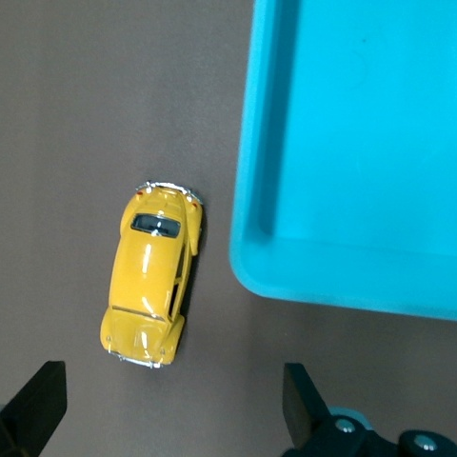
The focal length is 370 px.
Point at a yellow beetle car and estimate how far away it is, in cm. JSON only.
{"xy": [142, 326], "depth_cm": 20.3}
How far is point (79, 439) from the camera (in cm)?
24.4
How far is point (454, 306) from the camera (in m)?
0.12
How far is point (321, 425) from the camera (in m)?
0.11
